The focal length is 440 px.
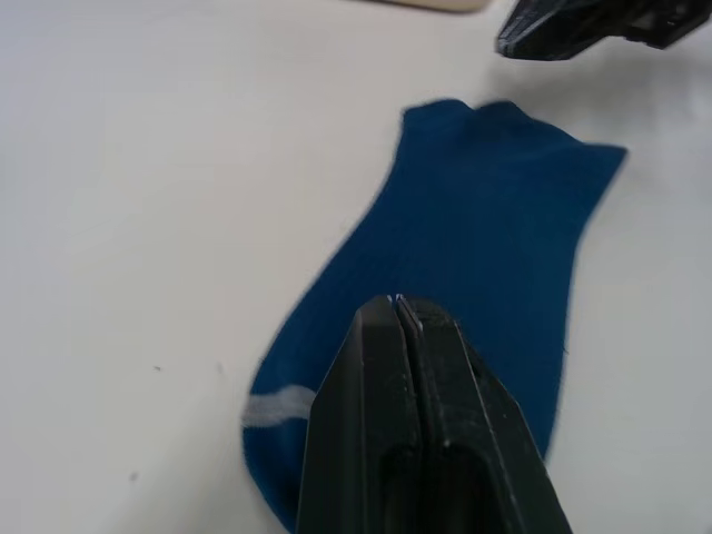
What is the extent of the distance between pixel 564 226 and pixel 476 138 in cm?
5.5

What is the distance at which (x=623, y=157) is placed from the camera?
0.202 meters

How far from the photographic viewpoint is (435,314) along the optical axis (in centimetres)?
7.9

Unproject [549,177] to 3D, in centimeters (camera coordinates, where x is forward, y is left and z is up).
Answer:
(17.2, -7.6, 3.5)

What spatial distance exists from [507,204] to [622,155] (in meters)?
0.084

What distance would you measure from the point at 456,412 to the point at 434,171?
0.426 ft

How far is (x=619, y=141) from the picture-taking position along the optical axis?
213mm

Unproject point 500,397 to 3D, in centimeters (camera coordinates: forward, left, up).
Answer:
(6.4, -2.1, -1.9)

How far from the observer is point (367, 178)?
191 mm

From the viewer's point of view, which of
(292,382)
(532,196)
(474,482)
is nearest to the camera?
(474,482)

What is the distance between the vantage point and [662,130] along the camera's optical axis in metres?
0.221

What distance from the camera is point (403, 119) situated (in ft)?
0.707

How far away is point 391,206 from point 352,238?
21 mm

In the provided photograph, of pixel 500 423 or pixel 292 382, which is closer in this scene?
pixel 500 423

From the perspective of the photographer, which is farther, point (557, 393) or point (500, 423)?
point (557, 393)

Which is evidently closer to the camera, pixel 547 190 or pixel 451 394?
pixel 451 394

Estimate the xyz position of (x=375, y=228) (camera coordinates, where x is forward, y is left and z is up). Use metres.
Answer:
(0.154, -0.007, 0.013)

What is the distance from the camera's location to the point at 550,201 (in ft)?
0.542

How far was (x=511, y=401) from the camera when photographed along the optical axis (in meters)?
0.064

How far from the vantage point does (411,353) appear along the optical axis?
70 millimetres

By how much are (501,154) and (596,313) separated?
3.00 inches

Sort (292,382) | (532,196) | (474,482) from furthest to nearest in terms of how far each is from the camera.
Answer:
(532,196), (292,382), (474,482)

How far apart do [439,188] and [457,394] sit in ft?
0.383
